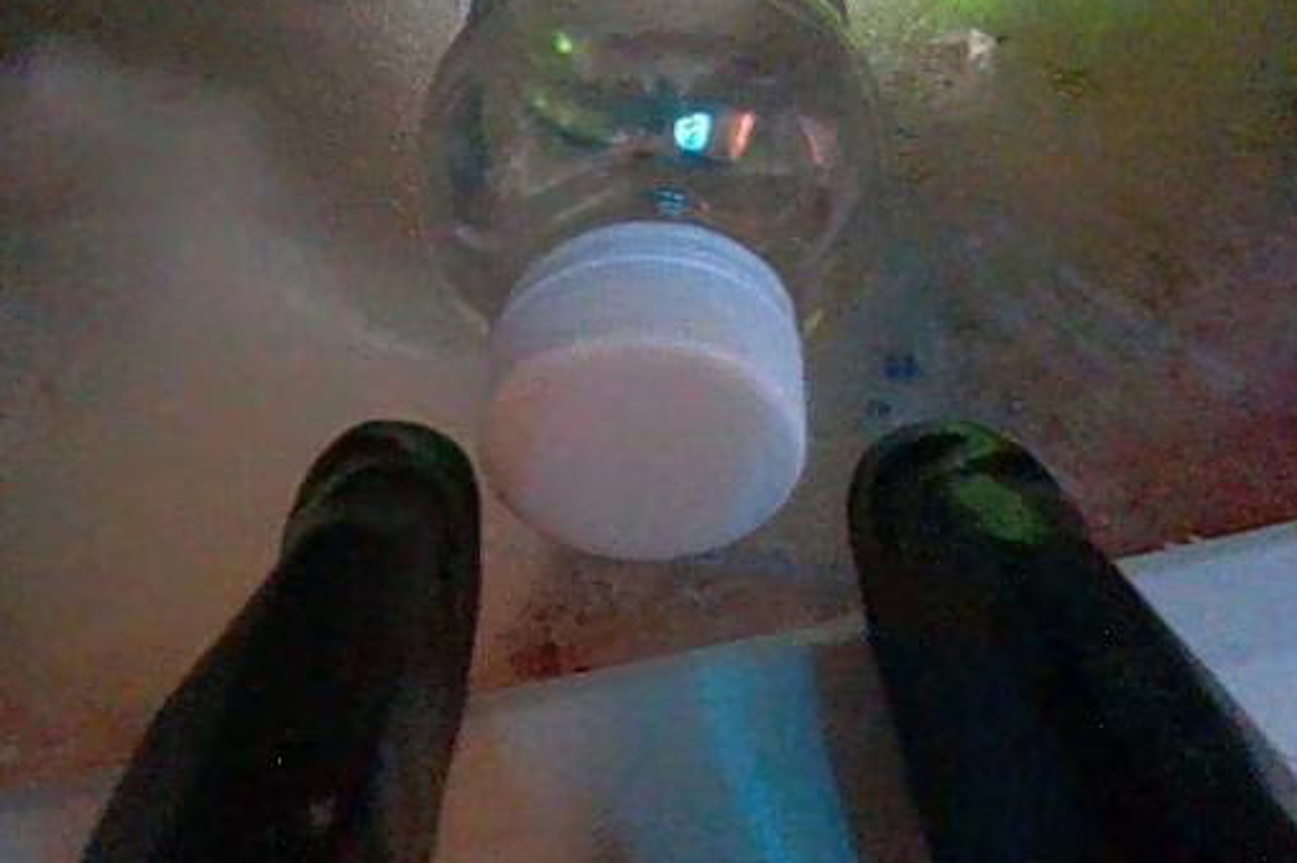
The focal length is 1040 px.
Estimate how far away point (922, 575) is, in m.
0.086
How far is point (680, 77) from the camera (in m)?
0.112
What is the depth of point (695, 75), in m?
0.112
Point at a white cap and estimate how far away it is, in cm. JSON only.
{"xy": [647, 422], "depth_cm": 8.5}
